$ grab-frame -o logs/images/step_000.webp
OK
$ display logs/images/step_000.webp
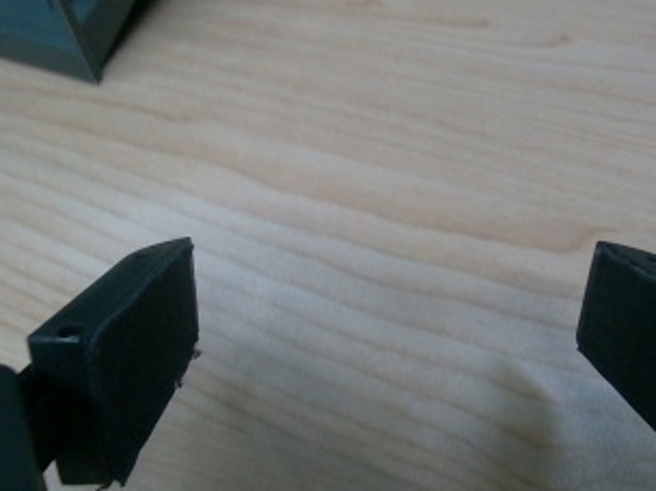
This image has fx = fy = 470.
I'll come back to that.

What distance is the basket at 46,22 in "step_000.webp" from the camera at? 16.6 centimetres
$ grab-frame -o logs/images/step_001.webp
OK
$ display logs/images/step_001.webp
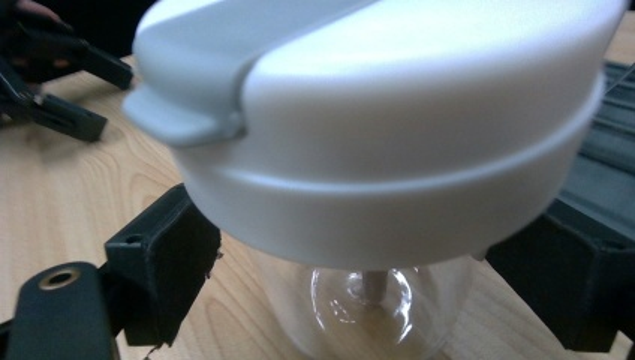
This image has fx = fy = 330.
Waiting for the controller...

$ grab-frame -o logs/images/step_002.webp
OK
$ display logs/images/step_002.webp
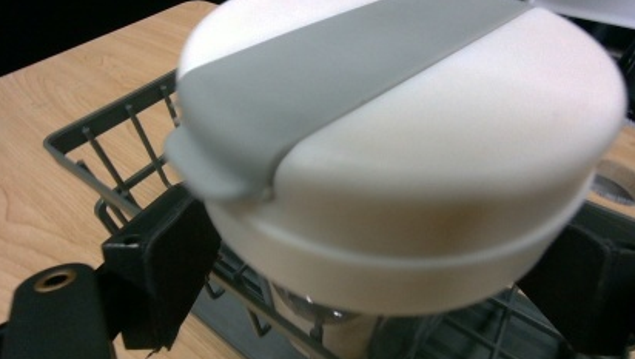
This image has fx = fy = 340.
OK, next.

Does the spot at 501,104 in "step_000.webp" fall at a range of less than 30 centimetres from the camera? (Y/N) Y
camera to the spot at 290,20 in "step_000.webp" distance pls 19.7 centimetres
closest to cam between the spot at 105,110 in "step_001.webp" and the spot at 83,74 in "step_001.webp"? The spot at 105,110 in "step_001.webp"
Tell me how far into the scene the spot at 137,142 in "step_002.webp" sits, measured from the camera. 27.9 centimetres
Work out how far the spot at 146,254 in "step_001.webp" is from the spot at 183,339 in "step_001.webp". 8.7 centimetres
